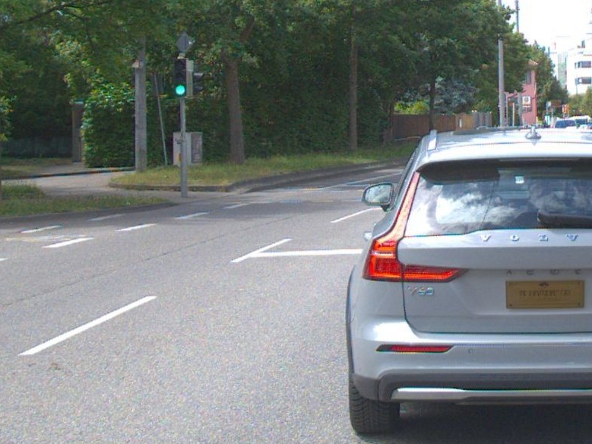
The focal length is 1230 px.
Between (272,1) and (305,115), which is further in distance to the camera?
(305,115)

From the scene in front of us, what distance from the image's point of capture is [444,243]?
5.35 m

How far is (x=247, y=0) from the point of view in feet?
106

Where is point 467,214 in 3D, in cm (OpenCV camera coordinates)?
(83, -3, 595)

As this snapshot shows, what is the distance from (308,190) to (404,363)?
1111 inches

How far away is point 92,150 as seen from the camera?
146 ft

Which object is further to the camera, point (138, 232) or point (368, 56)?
point (368, 56)

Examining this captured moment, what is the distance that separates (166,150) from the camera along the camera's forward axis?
149 ft

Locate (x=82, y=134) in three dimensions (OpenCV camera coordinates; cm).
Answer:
(-853, -337, 5091)

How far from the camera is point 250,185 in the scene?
3389cm

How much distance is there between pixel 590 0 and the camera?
135 ft

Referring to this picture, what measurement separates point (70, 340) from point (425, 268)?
5.03m

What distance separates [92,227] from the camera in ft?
74.3

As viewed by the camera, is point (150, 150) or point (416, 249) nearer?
point (416, 249)

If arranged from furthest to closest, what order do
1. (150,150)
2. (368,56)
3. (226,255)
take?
(368,56) → (150,150) → (226,255)

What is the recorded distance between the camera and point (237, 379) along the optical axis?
26.0 ft

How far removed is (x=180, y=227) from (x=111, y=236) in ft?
5.20

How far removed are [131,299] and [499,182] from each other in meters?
6.65

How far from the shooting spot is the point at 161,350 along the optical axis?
29.9 feet

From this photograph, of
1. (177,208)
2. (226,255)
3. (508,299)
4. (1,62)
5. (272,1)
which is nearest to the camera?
(508,299)

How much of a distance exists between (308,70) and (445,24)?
8.17m

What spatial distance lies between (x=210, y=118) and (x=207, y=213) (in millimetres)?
22376

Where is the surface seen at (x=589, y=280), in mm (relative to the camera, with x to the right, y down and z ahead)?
(1272, 251, 5269)
